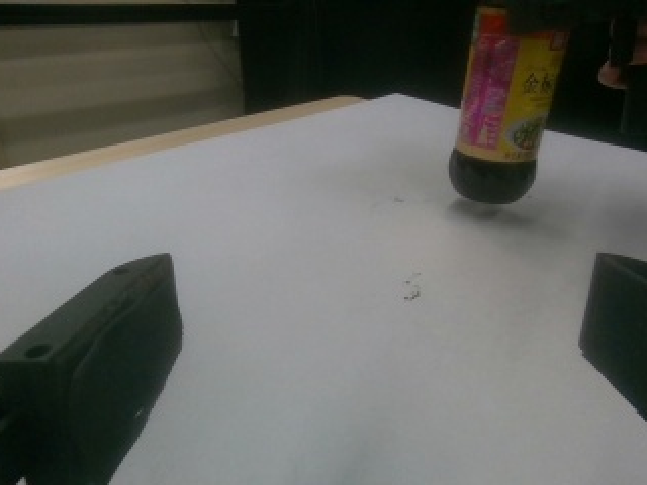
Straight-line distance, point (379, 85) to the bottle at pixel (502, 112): 85.2 centimetres.
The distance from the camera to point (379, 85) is 109.1 centimetres.
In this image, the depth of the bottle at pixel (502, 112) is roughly 29.6 centimetres.
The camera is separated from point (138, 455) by 16.9 centimetres.
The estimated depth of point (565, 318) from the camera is 25.1 centimetres.
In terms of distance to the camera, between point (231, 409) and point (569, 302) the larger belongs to point (569, 302).
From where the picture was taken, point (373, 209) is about 35.6 centimetres away.
